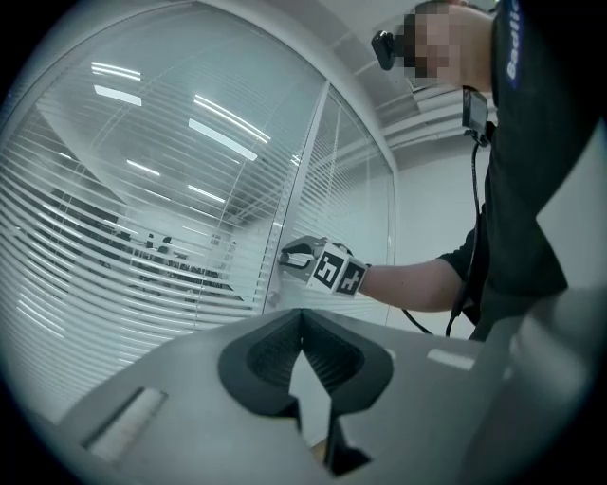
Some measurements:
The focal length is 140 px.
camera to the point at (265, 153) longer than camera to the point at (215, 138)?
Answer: Yep
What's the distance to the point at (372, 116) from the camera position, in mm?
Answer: ~906mm
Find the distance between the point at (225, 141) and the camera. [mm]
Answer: ~297mm
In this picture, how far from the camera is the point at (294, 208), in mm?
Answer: ~417mm
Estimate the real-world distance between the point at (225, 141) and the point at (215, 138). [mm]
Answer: ~25mm
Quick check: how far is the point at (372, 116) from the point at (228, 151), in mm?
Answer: ~1264mm
